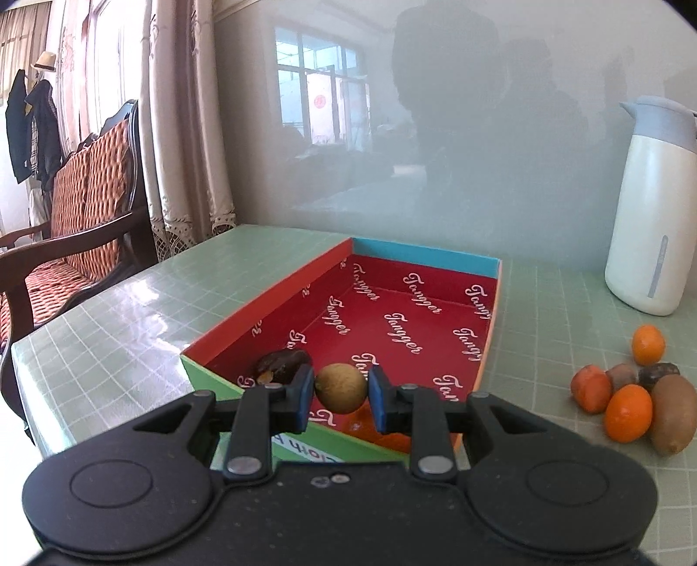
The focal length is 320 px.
Q1. Ranking the spot at pixel (249, 215) and the dark wrinkled fruit at pixel (281, 366) by distance from the camera, which comes out farther?
A1. the spot at pixel (249, 215)

Q2. Find out if the spot at pixel (184, 104) is farther than 130 cm from the camera
A2. no

Q3. If you measured from the camera, would the red box at pixel (279, 301) or the spot at pixel (453, 219) be closer?
A3. the red box at pixel (279, 301)

